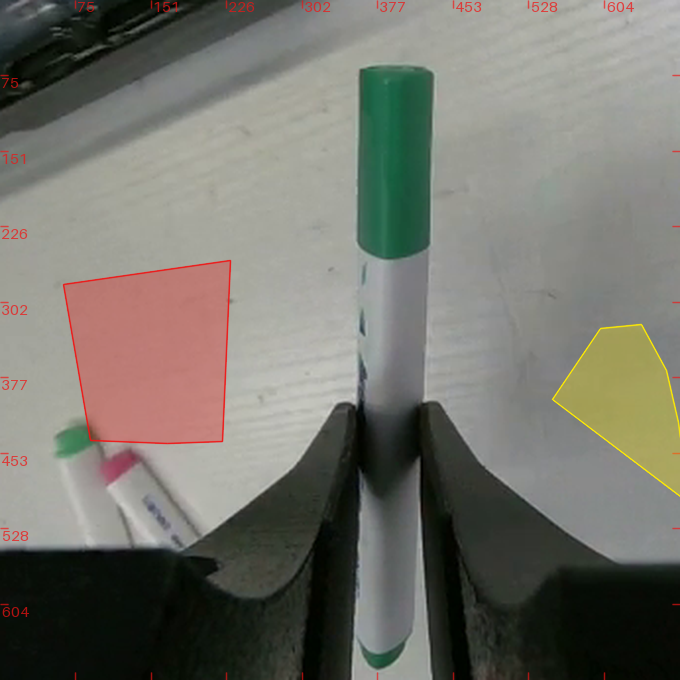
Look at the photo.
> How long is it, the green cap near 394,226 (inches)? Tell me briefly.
About 1.2 in.
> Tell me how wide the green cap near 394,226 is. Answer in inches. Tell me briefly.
About 0.5 in across.
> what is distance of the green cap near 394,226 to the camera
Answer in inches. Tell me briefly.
Around 5.0 in.
